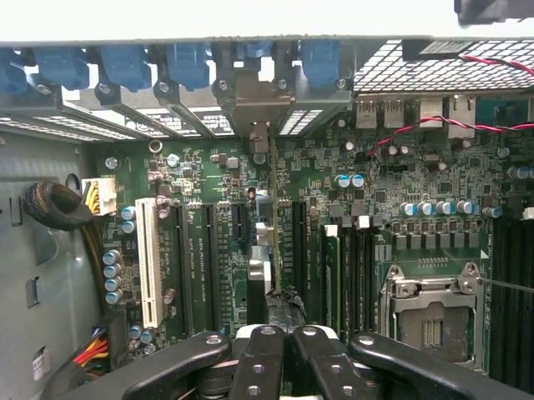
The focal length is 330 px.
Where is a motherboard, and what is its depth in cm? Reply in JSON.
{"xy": [380, 237], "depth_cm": 23.0}
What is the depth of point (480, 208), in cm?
23.0
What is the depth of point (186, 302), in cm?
22.9
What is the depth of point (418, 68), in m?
0.146
